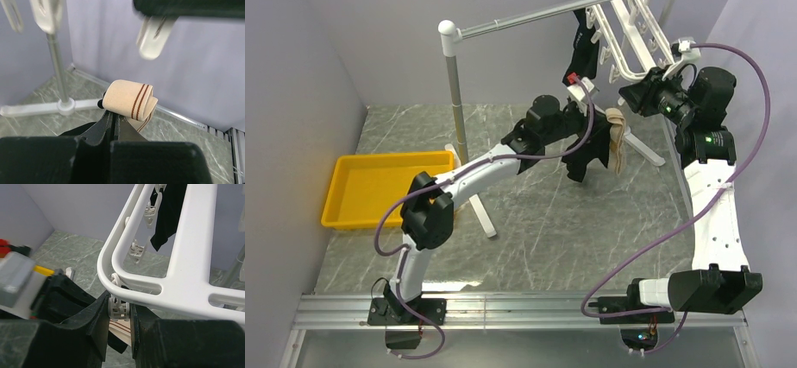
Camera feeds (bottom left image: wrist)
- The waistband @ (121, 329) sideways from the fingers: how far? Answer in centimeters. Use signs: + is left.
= -0.1
